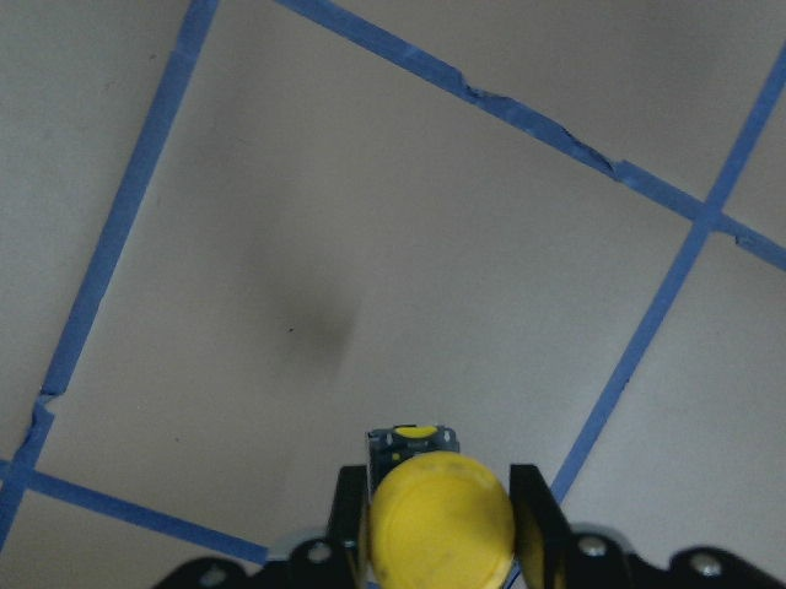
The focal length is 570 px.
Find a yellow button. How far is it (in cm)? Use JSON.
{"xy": [440, 508], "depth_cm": 14.0}
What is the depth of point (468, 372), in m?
0.272
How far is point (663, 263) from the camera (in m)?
0.272
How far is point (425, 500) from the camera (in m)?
0.141
